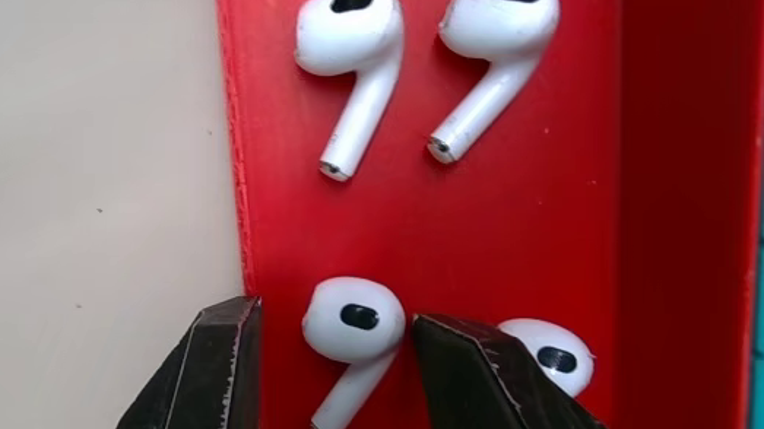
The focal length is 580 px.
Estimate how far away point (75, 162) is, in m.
0.106
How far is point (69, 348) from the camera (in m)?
0.110
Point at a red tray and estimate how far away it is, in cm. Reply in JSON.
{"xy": [421, 234], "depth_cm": 10.6}
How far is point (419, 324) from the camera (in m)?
0.103
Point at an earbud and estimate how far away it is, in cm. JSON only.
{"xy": [349, 337], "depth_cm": 9.6}
